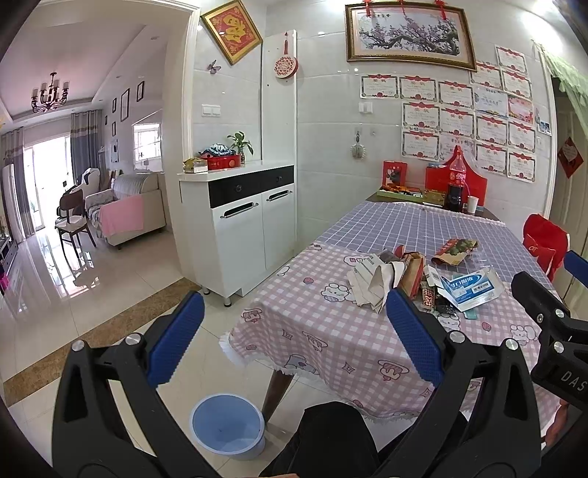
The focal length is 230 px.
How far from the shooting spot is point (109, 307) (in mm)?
1206

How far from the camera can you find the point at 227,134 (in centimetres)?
153.1

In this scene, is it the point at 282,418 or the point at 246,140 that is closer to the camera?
the point at 282,418

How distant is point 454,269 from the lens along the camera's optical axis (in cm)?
49.9

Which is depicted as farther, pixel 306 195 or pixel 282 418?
pixel 306 195

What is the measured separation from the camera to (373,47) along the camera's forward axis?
1.194 m

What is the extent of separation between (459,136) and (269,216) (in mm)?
1475

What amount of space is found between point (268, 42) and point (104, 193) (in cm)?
331.0

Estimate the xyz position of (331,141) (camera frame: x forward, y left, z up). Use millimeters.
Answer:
(1623, -272, 640)

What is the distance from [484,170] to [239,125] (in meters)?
1.840

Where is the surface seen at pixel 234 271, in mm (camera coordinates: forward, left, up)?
(1402, 391, -287)

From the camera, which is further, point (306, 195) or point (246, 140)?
point (306, 195)

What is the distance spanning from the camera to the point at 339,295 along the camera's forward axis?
0.437 metres

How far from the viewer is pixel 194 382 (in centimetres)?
82.3

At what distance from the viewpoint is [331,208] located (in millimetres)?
1791

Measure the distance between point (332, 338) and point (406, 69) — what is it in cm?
168.1

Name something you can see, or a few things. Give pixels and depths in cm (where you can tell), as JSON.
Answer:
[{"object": "white cabinet", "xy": [246, 221], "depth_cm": 141.6}, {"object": "blue-and-white box", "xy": [469, 287], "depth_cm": 38.5}, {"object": "pale blue bin", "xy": [228, 427]}]

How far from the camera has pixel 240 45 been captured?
135.5cm
